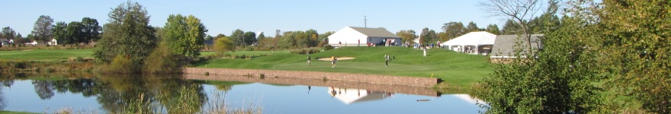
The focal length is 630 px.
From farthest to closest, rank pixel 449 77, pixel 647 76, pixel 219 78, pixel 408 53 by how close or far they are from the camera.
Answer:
pixel 408 53, pixel 219 78, pixel 449 77, pixel 647 76

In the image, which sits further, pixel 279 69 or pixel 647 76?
pixel 279 69

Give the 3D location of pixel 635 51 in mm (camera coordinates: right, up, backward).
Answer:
(7436, 142, -15578)

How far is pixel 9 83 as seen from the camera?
1918 inches

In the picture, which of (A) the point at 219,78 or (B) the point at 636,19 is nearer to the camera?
(B) the point at 636,19

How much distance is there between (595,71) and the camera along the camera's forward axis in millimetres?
15961

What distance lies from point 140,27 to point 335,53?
2199cm

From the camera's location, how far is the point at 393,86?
4238 centimetres

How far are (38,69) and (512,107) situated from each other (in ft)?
207

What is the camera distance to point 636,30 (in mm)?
15320

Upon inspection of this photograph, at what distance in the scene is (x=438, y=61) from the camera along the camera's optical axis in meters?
58.2

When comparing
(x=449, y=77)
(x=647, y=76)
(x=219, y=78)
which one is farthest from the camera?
(x=219, y=78)

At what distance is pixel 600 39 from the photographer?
54.4 ft

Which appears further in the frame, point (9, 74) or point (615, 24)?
point (9, 74)

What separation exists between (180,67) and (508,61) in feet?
170

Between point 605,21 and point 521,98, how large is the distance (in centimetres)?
345

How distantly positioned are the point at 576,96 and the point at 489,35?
52.6m

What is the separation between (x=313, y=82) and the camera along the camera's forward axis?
48.2m

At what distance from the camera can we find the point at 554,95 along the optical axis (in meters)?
15.6

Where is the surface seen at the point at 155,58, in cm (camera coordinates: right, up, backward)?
(-1812, -12, -6344)

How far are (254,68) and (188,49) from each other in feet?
45.8

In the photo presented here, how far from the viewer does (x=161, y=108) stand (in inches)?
852

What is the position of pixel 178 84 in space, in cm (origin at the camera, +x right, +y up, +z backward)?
(-1182, -210, -4741)
